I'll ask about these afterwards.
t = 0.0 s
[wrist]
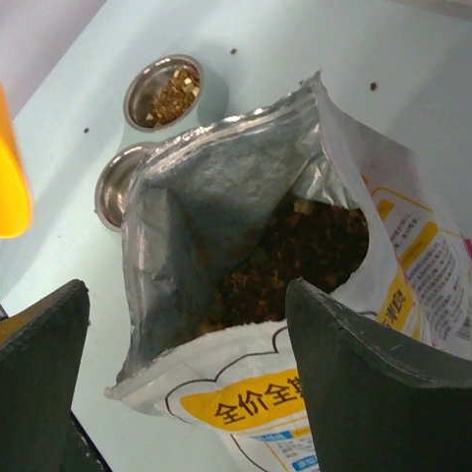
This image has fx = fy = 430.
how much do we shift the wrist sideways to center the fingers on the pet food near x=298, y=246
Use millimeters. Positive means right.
95
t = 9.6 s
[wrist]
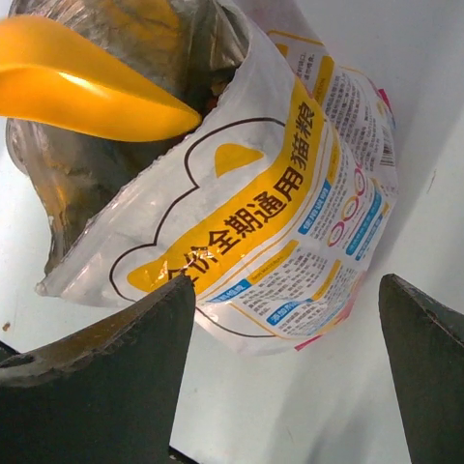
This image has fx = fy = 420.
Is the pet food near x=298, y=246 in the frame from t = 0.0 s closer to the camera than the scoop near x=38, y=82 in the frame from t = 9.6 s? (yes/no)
No
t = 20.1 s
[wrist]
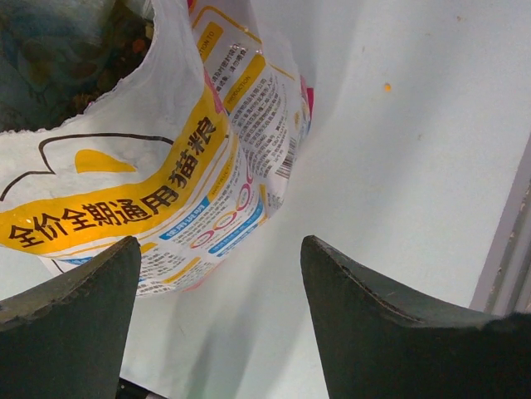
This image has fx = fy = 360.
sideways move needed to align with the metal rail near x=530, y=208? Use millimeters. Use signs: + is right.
339
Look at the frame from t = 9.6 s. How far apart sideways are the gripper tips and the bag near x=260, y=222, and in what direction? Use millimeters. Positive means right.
-13
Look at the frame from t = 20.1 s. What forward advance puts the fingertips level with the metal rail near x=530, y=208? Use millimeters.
156
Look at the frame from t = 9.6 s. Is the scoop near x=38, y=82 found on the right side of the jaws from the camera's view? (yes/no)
No
